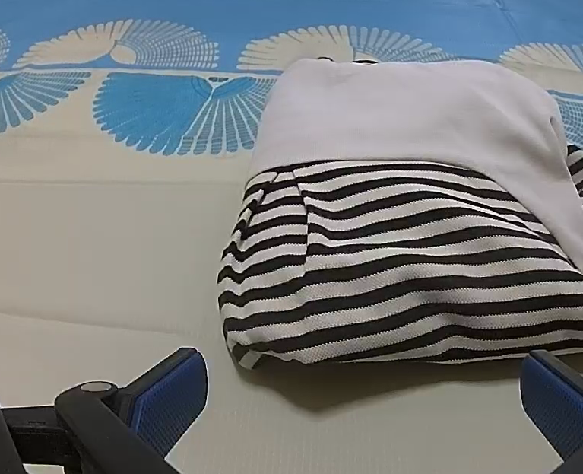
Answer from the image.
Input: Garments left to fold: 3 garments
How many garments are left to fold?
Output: 3 garments
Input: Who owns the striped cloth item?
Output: Can't tell from the photo.
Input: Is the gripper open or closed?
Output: The gripper is open, with its two fingers wide apart.
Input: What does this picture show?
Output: A folded fabric item with black and white stripes and a plain white section lies on a cream and blue sheet with a fan-like pattern, in front of an open gripper with blue pads.
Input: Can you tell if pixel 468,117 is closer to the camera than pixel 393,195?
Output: nope
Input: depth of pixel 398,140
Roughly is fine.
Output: 377 millimeters
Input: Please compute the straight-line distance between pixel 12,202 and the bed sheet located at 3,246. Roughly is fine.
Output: 57 millimeters
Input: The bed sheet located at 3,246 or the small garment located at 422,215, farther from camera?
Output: the bed sheet
